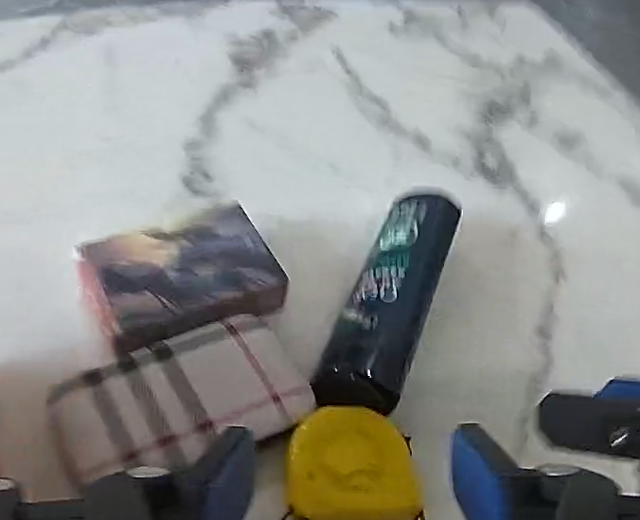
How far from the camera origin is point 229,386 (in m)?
0.286

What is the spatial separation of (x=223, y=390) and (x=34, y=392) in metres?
0.086

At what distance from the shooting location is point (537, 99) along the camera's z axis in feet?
1.767

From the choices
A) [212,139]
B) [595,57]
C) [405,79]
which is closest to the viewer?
[212,139]

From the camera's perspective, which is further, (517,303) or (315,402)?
(517,303)

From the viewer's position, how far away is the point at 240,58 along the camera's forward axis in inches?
19.41

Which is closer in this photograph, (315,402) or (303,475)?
(303,475)

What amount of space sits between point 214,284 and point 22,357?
0.312ft

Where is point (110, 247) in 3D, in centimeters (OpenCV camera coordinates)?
(-9.8, -0.6, 32.1)

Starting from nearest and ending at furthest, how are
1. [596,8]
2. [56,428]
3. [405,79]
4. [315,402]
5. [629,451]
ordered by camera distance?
1. [629,451]
2. [56,428]
3. [315,402]
4. [405,79]
5. [596,8]

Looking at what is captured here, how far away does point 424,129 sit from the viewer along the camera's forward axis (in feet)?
1.557

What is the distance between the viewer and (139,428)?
0.265 meters

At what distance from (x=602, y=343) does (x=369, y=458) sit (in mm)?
171

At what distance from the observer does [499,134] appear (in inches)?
19.33

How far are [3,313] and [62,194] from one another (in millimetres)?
85

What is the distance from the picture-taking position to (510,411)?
331mm

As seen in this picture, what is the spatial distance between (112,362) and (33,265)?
0.232 feet

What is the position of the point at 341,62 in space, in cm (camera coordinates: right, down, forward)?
(1.5, -14.7, 51.4)

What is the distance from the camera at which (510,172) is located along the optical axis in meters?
0.463

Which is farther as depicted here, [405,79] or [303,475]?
[405,79]

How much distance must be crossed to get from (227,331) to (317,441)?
64 millimetres

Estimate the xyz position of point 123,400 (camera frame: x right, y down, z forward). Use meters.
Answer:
(-0.079, 0.056, 0.272)

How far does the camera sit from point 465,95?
0.520m
